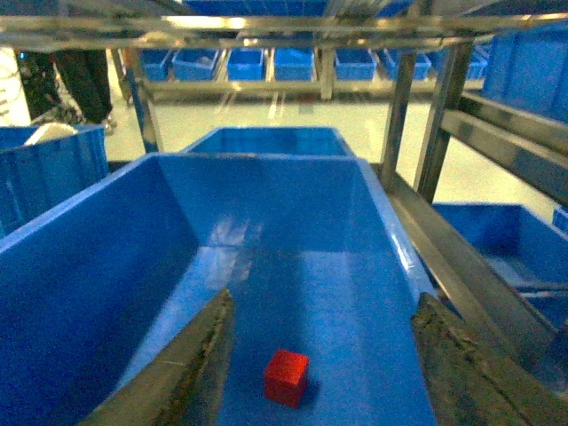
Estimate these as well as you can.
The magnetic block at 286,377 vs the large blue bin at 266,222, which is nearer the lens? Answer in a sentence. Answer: The closer one is the magnetic block.
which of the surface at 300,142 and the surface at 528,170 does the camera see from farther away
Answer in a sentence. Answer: It would be the surface at 300,142.
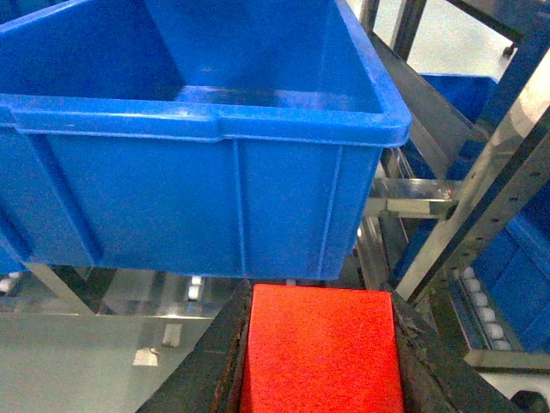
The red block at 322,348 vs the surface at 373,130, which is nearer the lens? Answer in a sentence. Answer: The closer one is the red block at 322,348.
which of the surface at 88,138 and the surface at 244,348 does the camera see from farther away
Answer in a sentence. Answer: It would be the surface at 88,138.
